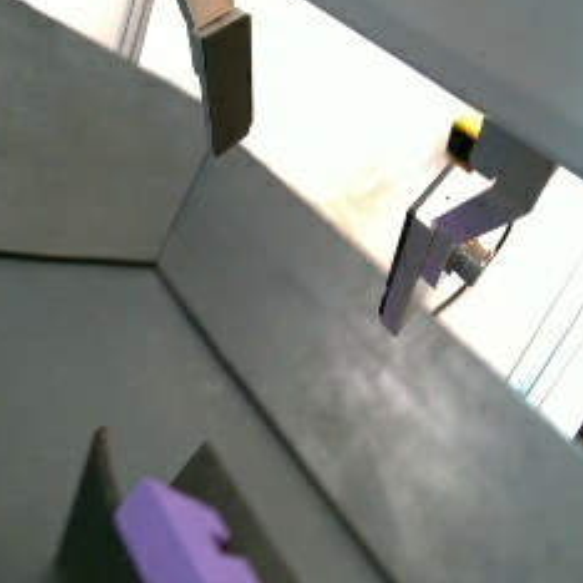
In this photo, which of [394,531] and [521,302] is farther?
[521,302]

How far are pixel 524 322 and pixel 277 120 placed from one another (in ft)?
1.440

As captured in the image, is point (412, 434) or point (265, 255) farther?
point (265, 255)

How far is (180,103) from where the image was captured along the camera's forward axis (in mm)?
574

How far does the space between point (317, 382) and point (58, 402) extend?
0.248m

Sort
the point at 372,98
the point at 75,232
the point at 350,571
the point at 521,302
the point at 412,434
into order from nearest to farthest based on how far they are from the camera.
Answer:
1. the point at 350,571
2. the point at 412,434
3. the point at 75,232
4. the point at 521,302
5. the point at 372,98

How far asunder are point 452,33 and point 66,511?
11.03 inches

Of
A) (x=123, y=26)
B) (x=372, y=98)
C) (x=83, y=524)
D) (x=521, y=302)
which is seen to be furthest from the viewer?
(x=123, y=26)

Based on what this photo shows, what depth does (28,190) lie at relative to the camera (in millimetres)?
390

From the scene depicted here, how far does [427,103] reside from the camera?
1.788 ft

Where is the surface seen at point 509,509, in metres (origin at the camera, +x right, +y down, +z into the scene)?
(0.201, 0.151, 0.363)

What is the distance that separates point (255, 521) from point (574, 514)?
29.7cm

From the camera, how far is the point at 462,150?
48.8cm

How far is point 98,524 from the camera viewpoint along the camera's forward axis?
0.197 metres

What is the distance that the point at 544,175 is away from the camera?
0.271ft

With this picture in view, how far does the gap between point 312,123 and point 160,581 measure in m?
0.566

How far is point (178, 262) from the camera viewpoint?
1.690 feet

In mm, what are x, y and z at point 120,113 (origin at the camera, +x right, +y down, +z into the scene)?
(-218, -171, 488)

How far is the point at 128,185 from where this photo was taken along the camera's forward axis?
0.490 metres

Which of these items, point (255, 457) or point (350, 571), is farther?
point (255, 457)

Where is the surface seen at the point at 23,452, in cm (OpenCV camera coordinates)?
(-17.8, 8.0, 25.2)

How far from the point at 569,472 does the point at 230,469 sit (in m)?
0.319

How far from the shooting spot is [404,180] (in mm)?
556
